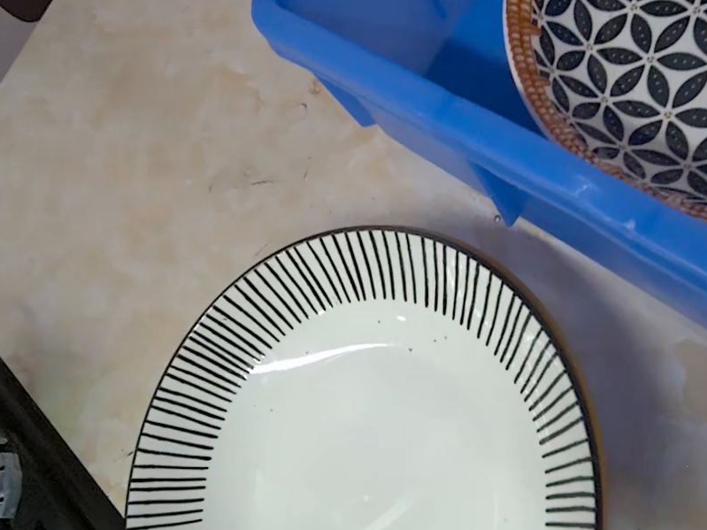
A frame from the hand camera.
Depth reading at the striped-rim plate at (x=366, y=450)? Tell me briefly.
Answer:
Its depth is about 10.7 inches.
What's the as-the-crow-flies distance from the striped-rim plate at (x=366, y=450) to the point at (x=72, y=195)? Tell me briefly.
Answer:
Roughly 11.3 inches.
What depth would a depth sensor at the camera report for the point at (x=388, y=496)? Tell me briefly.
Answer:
It's about 10.2 inches away.
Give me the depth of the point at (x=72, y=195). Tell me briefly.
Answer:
Roughly 17.4 inches from the viewpoint.
